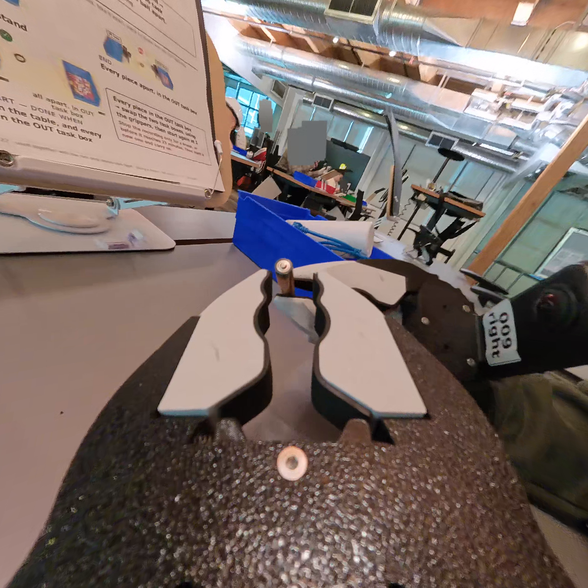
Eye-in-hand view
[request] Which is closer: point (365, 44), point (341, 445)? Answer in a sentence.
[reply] Checking point (365, 44) against point (341, 445), the one with less depth is point (341, 445).
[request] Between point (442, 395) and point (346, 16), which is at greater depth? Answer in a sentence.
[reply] Between point (346, 16) and point (442, 395), the one that lies farther from the camera is point (346, 16).
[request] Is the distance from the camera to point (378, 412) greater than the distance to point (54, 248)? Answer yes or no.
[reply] no
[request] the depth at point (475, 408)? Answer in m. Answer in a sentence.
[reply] Point (475, 408) sits 0.063m from the camera.
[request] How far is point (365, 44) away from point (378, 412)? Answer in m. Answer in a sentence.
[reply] Going straight from point (365, 44) to point (378, 412) covers 5.980m.
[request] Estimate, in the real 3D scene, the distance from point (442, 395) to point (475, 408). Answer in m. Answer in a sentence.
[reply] The real-world distance between point (442, 395) and point (475, 408) is approximately 0.007m.
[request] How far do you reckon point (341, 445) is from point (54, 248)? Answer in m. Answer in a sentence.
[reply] The actual distance between point (341, 445) and point (54, 248) is close to 0.364m.
